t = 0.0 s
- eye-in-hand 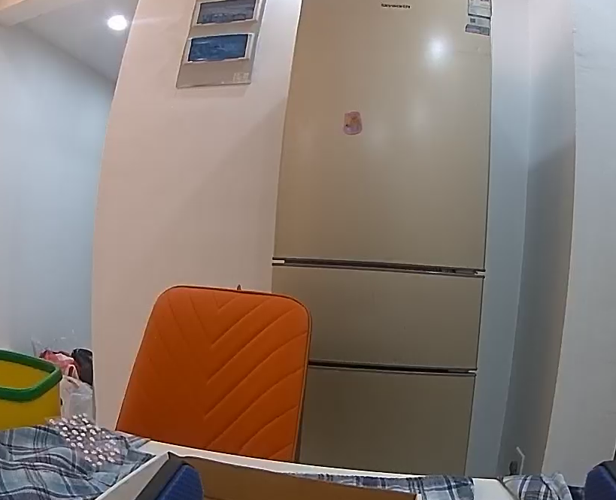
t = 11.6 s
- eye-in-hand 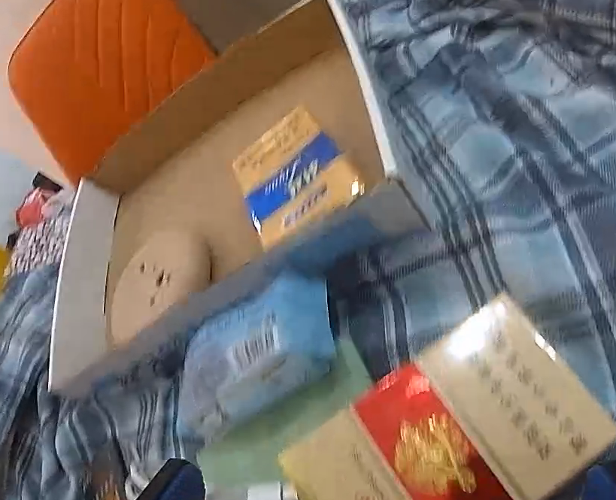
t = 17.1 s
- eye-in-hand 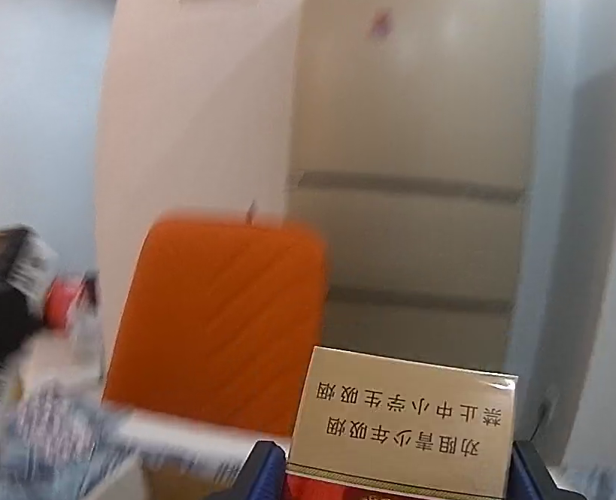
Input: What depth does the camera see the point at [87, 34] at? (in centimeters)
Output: 285.6
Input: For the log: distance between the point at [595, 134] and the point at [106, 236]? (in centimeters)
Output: 171.5
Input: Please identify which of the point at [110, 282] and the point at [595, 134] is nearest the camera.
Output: point at [595, 134]
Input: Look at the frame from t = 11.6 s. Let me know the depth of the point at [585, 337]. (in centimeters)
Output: 12.6
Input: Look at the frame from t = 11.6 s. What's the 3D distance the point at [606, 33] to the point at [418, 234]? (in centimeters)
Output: 13.0
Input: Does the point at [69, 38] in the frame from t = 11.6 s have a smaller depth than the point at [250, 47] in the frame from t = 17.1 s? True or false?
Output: True.
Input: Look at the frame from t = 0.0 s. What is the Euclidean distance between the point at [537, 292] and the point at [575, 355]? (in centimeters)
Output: 29.8
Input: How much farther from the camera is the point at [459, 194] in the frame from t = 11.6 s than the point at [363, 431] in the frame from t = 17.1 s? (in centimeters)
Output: 7.0
